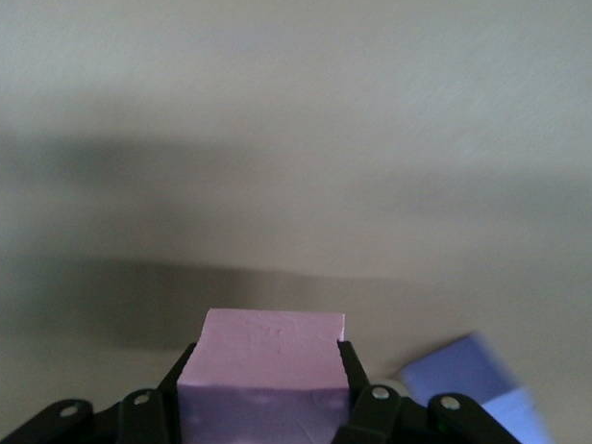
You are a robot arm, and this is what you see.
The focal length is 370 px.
Which one is less deep in the scene, the pink block at (273, 340) or the surface at (275, 414)? surface at (275, 414)
How far back from the surface at (193, 371) is the surface at (228, 70) along the optical axis (cm)? Number only. 9.9
Estimate depth: the purple block at (465, 382). I need it in cm. Number only. 23.3
